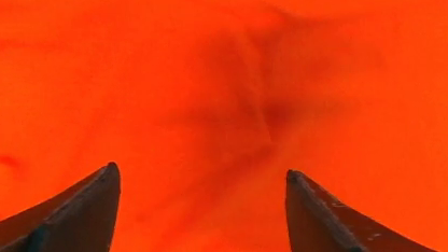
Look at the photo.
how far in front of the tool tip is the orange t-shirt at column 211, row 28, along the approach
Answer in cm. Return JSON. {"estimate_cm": 10.2}
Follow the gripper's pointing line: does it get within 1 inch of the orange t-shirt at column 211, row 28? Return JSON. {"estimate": true}
